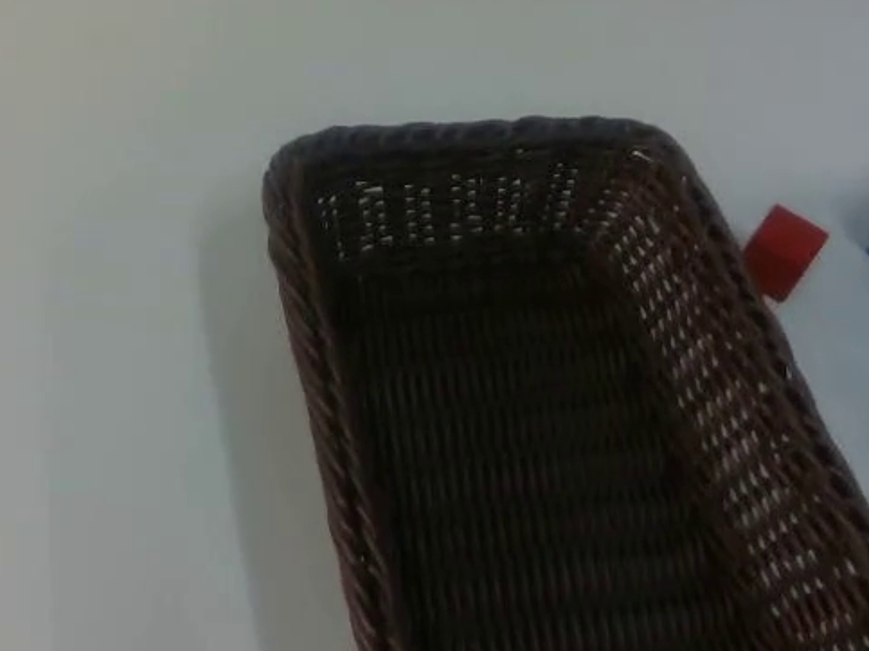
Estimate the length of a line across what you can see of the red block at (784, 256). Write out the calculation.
Real size ≈ 2.9 cm
Edges: (755, 236), (807, 271)
Size in pixels = √((807 − 755)² + (271 − 236)²) = 63 px
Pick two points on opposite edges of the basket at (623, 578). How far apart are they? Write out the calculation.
Real size ≈ 18.8 cm
Edges: (330, 518), (816, 415)
Size in pixels = √((816 − 330)² + (518 − 415)²) = 497 px
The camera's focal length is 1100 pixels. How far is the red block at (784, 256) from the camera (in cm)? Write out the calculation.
Distance from the camera = focal length × real size / size in pixels = 1100 × 2.9 / 63 = 50.6 cm
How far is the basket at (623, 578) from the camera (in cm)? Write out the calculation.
Distance from the camera = focal length × real size / size in pixels = 1100 × 18.8 / 497 = 41.6 cm
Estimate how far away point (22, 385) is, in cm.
45.9
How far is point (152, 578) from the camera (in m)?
0.42
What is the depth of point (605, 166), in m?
0.50
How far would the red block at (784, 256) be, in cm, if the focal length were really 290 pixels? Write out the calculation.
Distance from the camera = focal length × real size / size in pixels = 290 × 2.9 / 63 = 13.3 cm
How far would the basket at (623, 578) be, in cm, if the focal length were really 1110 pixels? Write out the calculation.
Distance from the camera = focal length × real size / size in pixels = 1110 × 18.8 / 497 = 42.0 cm
